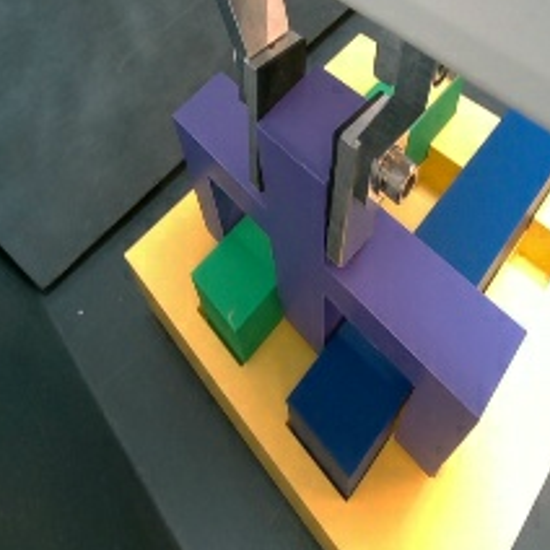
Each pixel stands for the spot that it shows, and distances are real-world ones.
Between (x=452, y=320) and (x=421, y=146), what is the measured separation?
150 millimetres

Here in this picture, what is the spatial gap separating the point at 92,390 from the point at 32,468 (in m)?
0.102

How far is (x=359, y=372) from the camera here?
17.4cm

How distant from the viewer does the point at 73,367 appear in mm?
282

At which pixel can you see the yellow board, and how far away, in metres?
(193, 338), 0.225 metres

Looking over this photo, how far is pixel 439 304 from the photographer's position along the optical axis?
0.455 feet

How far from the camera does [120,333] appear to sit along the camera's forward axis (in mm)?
294

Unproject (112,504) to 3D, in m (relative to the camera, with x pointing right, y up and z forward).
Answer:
(-0.084, -0.089, 0.209)

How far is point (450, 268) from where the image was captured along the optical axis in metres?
0.144

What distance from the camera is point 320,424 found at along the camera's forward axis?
0.544ft

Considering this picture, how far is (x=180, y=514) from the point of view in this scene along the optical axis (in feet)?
0.771

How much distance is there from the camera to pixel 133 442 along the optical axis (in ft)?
0.846

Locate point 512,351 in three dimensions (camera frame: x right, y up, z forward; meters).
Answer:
(0.078, -0.019, 0.131)

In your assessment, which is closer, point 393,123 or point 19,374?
point 393,123

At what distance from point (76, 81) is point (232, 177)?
21.4 centimetres

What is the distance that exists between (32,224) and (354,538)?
278mm

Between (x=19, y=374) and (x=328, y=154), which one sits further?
(x=19, y=374)
